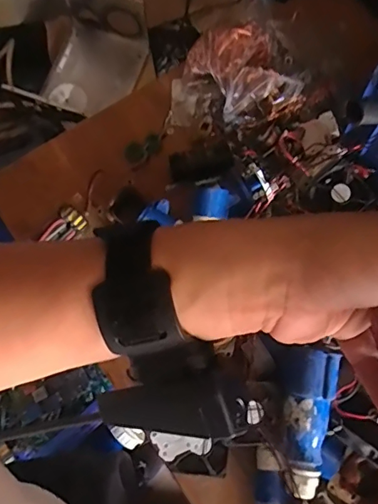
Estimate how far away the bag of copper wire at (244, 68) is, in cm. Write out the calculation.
Endpoints: (213, 29), (276, 118)
Real size ≈ 19.1 cm
Size in the image = √((276 − 213)² + (118 − 29)²) = 109 px
Focal length ≈ 490 px
Distance = focal length × real size ÷ size in the image = 490 × 19.1 ÷ 109 = 85.9 cm
